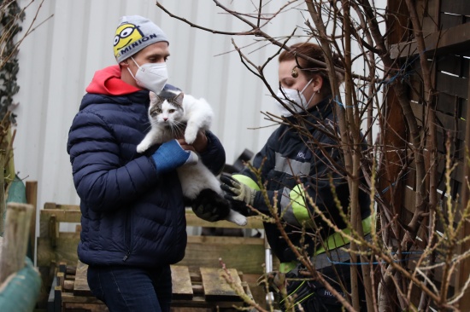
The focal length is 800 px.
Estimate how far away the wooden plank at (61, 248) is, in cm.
632.4
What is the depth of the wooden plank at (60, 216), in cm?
632.4
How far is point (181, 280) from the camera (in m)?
5.598
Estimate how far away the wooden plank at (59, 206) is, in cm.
677.0
